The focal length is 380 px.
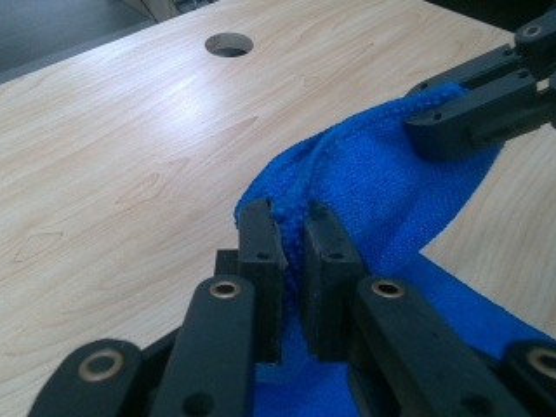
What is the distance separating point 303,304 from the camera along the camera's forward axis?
89 mm

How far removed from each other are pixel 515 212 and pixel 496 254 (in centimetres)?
4.3

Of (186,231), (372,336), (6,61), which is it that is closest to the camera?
(372,336)

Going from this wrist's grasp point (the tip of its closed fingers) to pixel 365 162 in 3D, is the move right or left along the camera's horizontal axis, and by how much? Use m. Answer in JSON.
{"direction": "right", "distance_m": 0.028}

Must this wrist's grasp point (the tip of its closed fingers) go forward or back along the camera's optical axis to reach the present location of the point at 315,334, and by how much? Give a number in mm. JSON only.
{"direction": "back", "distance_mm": 36}

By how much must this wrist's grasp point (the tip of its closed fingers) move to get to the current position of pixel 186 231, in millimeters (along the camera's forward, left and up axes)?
(120, 57, -7)

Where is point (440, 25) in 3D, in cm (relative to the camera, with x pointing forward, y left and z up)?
(44.0, -18.1, 20.7)

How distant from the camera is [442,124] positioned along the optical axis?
13.2 cm

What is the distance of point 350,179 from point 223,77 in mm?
264

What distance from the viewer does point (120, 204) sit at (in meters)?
0.24

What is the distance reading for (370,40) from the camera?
1.328 feet

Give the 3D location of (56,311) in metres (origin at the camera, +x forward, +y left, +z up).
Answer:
(0.194, 0.120, -0.056)

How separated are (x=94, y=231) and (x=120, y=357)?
19.4cm

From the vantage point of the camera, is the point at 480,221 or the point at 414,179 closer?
the point at 414,179

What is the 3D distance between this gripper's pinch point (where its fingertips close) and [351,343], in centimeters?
4.7

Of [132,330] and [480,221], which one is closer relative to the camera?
[132,330]

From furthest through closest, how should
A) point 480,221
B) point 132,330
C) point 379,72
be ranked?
point 379,72 > point 480,221 > point 132,330

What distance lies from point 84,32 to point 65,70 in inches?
56.00

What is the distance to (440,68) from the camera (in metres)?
0.38

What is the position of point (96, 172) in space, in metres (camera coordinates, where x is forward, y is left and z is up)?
(0.258, 0.130, 0.025)

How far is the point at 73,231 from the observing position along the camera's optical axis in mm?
226

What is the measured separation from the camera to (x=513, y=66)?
0.455 feet

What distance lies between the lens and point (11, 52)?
1.34 m

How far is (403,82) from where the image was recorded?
359mm

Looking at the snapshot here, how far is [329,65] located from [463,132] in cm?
26.0

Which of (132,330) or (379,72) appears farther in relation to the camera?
(379,72)

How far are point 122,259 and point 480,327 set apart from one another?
20.1 centimetres
